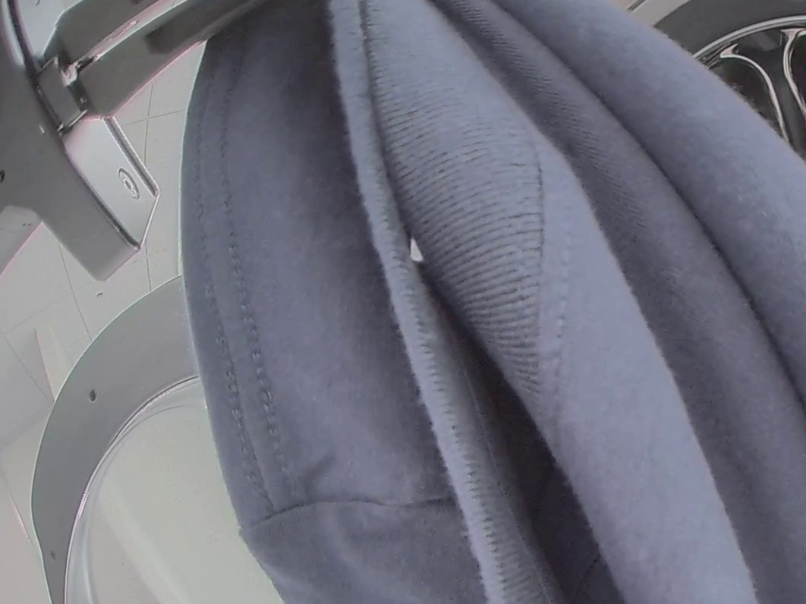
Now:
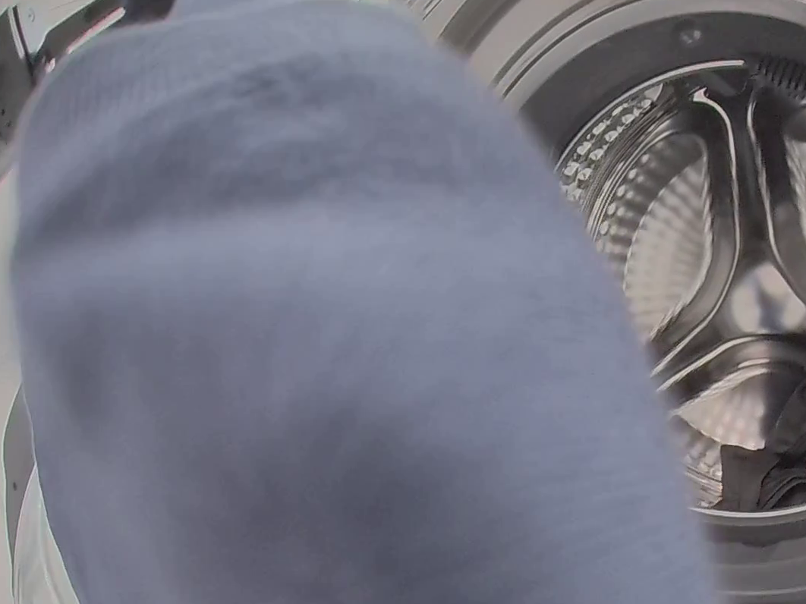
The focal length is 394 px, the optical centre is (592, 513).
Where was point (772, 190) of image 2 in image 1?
out of view
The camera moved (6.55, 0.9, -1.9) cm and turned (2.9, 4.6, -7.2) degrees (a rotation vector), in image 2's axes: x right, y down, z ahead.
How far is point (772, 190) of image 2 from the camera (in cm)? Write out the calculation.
In image 1: out of view, so can't triangulate
Depth: about 32.1 cm
